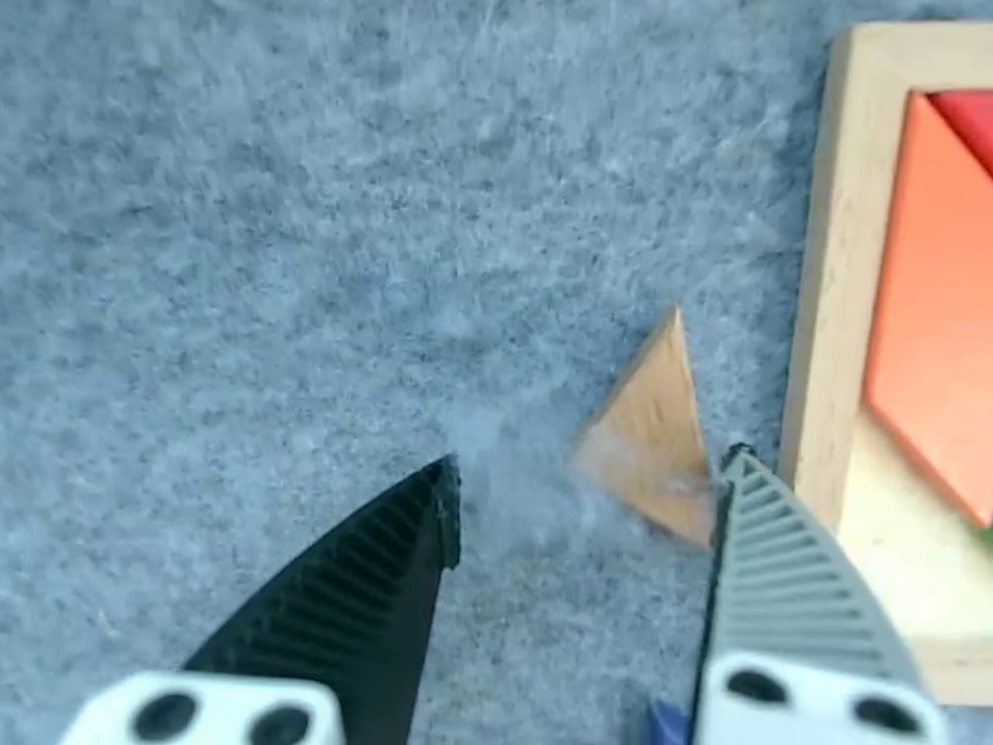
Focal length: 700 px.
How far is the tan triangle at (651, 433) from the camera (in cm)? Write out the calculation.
True span ≈ 2.2 cm
Opposite edges: (576, 447), (700, 425)
Span in pixels = √((700 - 576)² + (447 - 425)²) = 126 px
Depth = focal length · true span / span in pixels = 700 · 2.2 / 126 = 12.2 cm
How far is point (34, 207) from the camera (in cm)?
12.2
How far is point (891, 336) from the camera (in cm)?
11.4
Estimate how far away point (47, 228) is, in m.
0.123
